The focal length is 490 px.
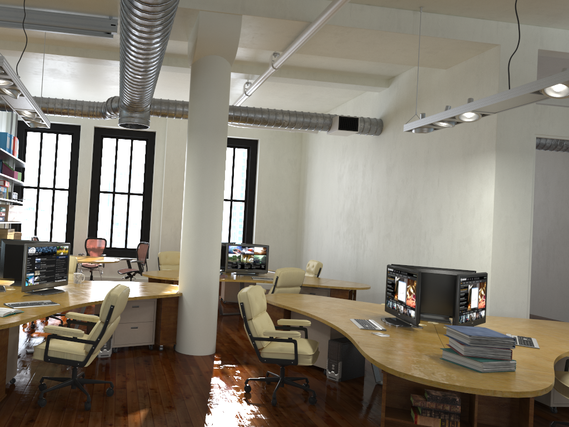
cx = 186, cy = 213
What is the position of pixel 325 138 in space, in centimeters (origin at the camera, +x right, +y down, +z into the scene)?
(330, -177, 1165)

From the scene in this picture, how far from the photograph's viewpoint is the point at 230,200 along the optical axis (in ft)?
43.4

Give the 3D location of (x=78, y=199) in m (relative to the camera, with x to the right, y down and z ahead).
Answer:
(-2.70, -0.36, 12.38)

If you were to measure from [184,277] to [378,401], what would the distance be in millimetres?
2535

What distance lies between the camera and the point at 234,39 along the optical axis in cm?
599

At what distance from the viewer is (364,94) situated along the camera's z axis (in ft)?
32.4

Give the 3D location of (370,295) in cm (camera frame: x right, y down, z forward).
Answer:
(344, 153, 920)

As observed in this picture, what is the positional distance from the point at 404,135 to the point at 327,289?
2926 millimetres

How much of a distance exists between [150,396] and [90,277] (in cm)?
713

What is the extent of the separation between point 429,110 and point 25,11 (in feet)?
20.0

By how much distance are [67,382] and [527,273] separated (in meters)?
5.85

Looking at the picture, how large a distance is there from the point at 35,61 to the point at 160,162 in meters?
4.39

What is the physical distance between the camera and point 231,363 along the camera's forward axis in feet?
18.9

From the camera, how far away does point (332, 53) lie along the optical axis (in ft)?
22.9

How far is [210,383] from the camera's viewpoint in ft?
16.4

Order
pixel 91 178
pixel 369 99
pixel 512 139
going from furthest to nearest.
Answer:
pixel 91 178 > pixel 369 99 > pixel 512 139

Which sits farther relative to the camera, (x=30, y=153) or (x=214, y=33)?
(x=30, y=153)

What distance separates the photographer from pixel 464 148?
6904mm

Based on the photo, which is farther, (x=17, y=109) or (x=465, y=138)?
(x=465, y=138)

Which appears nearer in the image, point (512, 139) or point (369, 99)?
point (512, 139)

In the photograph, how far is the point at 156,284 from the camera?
6.86 metres

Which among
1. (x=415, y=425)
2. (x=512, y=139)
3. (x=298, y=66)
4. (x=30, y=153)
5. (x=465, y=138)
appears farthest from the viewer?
(x=30, y=153)

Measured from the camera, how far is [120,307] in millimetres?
4216
